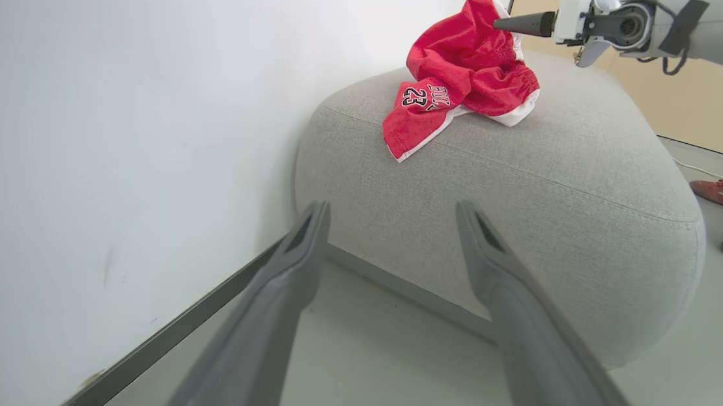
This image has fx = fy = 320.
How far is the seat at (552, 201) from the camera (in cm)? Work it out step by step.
True span ≈ 52.4 cm
Edge pixels: (311, 118), (705, 254)
Span in pixels = sqrt((705 - 311)^2 + (254 - 118)^2) = 417 px
Depth = focal length * true span / span in pixels = 320 * 52.4 / 417 = 40.2 cm
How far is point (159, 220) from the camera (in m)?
0.385
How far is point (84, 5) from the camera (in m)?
0.253
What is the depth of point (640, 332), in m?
0.360
